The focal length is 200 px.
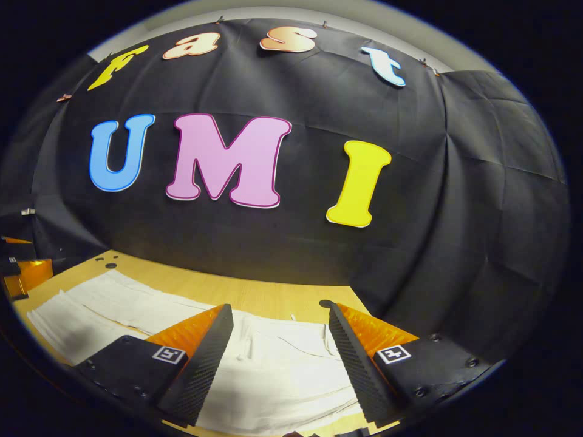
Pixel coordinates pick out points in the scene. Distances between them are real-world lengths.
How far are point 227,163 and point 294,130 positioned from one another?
0.216 m

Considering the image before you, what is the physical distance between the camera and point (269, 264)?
63.1 centimetres

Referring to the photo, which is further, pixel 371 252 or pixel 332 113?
pixel 371 252

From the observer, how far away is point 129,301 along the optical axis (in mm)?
357

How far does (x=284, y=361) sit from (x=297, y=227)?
428 mm

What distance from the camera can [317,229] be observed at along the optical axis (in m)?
0.609

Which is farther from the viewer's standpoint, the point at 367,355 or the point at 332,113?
the point at 332,113

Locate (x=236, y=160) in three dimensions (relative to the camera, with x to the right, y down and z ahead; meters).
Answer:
(-0.148, -0.181, 0.496)

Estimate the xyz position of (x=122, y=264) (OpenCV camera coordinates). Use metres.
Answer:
(-0.642, 0.195, 0.516)

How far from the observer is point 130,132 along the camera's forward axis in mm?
400

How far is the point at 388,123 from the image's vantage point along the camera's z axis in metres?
0.530

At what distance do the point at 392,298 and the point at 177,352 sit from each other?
95.5 centimetres

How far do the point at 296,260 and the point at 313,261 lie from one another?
5.7 cm

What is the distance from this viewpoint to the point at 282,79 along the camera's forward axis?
0.440m

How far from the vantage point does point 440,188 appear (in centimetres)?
63.2

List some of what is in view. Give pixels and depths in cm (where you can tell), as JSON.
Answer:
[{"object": "trousers", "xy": [280, 364], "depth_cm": 30.0}, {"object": "legs", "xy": [98, 303]}]

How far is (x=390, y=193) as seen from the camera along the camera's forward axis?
0.602 m

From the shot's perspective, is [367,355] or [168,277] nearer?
[367,355]
